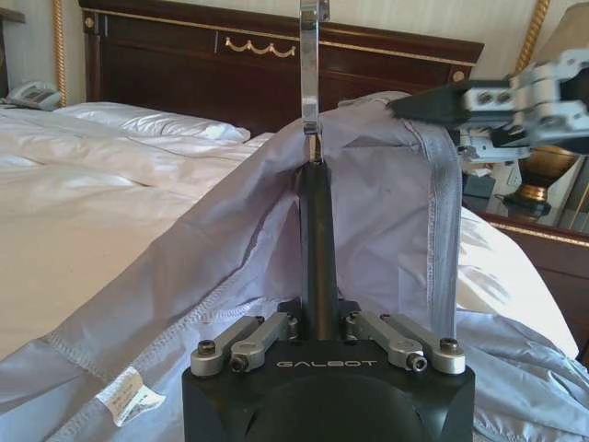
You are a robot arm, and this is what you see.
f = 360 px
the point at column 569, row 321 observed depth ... 128.9 cm
